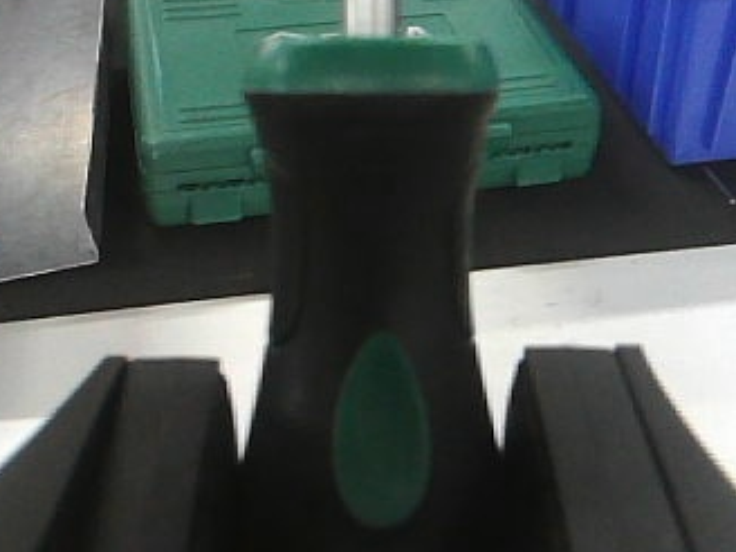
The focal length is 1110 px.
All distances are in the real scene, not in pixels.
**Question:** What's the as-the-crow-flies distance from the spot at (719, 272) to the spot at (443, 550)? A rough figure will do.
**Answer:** 30 inches

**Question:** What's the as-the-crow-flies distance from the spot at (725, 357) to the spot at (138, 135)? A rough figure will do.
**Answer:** 17 inches

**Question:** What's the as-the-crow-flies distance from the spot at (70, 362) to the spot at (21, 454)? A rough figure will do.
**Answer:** 26 inches

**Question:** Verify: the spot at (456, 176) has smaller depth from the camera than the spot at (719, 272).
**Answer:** Yes

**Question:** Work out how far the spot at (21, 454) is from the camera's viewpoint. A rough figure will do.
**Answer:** 4 inches

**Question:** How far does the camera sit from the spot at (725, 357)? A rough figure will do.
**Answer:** 30 inches

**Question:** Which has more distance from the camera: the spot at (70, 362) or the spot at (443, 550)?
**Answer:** The spot at (70, 362)

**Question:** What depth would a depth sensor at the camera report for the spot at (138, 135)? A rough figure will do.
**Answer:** 30 inches

